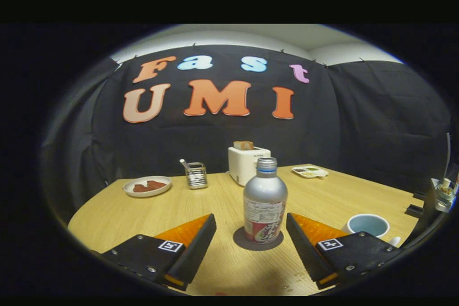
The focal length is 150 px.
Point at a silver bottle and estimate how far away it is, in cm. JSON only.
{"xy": [265, 202], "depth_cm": 19.0}
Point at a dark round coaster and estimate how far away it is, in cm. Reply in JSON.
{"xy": [260, 247], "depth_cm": 22.0}
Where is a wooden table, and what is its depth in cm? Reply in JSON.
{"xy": [225, 200], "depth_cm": 41.6}
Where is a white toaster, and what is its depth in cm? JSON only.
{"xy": [245, 164], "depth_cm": 48.5}
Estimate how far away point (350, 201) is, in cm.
35.2
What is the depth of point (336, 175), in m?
0.582
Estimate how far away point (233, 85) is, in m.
0.616
